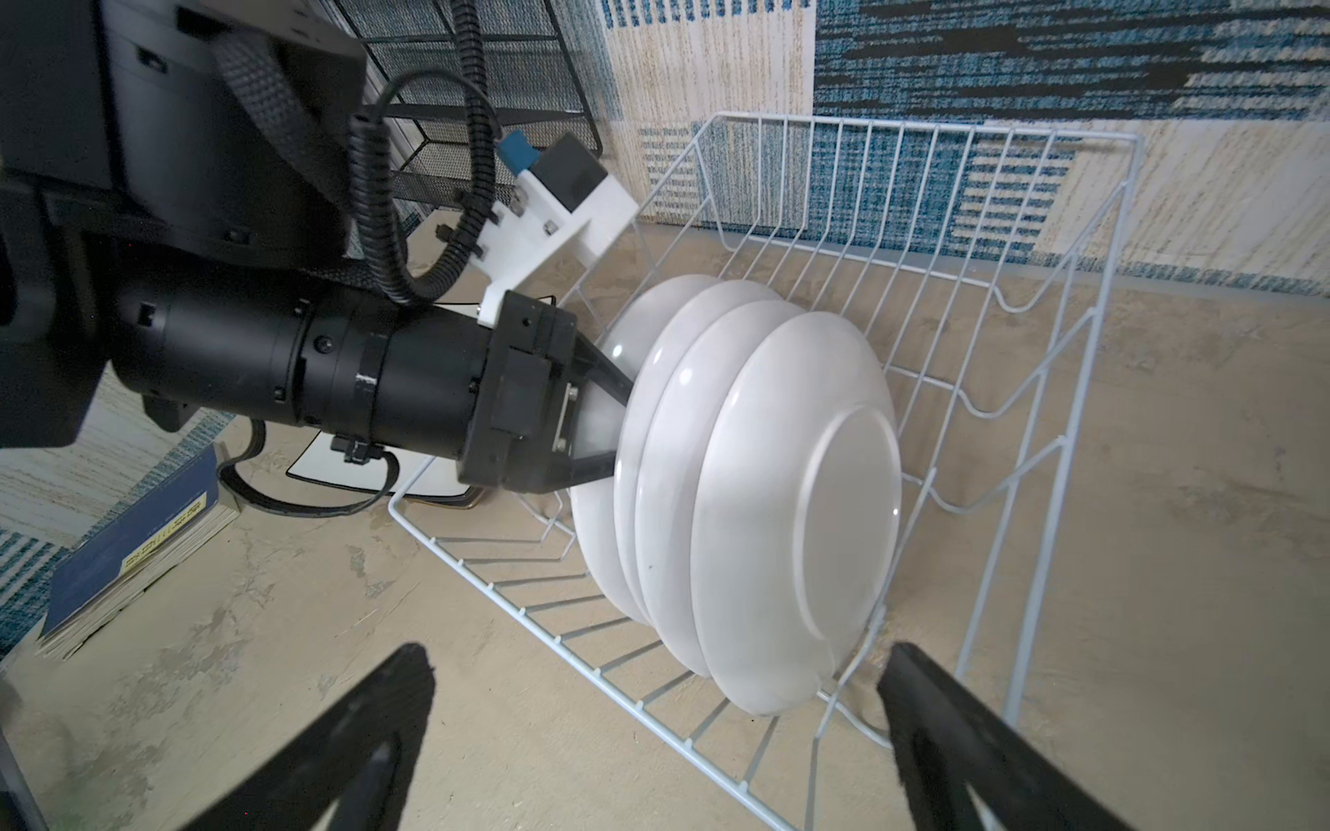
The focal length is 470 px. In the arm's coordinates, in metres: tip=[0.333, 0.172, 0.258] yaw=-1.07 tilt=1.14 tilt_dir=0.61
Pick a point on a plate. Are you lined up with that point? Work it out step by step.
Plate: pixel (796, 512)
Spot straight below the gripper: (747, 756)
Offset right in the picture ≈ 0.042 m
Offset up in the picture ≈ 0.070 m
Picture right, in the arm's axes = (cos(yaw), sin(yaw)) = (cos(-1.07), sin(-1.07)) = (0.480, -0.877)
Picture up, in the arm's axes = (-sin(yaw), cos(yaw)) = (0.877, 0.480)
Move = offset right × picture right + offset up × picture up = 0.042 × (0.480, -0.877) + 0.070 × (0.877, 0.480) = (0.082, -0.003) m
Goal = tip + move = (0.333, 0.172) + (0.082, -0.003) = (0.415, 0.169) m
Length of the move = √(0.082² + (-0.003)²) = 0.082 m
Lined up (within 0.02 m)? 0.082 ≥ 0.02, so no
